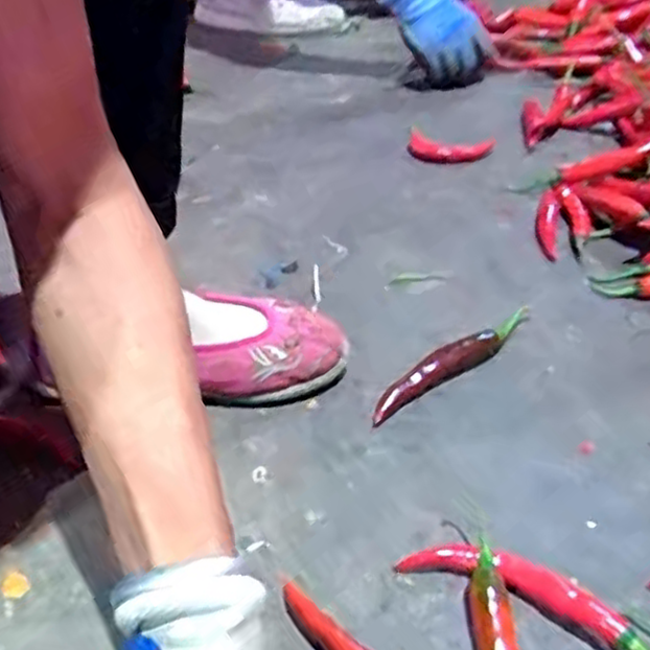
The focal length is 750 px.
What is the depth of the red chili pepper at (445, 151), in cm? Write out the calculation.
Edge pixels: (407, 143), (490, 153)
Actual size: about 9.1 cm
Size in pixels = sqrt((490 - 407)^2 + (153 - 143)^2) = 84 px
Distance from the camera = focal length * actual size / size in pixels = 750 * 9.1 / 84 = 81.2 cm
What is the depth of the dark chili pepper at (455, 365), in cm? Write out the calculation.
Edge pixels: (375, 407), (528, 314)
Actual size: about 13.2 cm
Size in pixels = sqrt((528 - 375)^2 + (407 - 314)^2) = 179 px
Distance from the camera = focal length * actual size / size in pixels = 750 * 13.2 / 179 = 55.3 cm
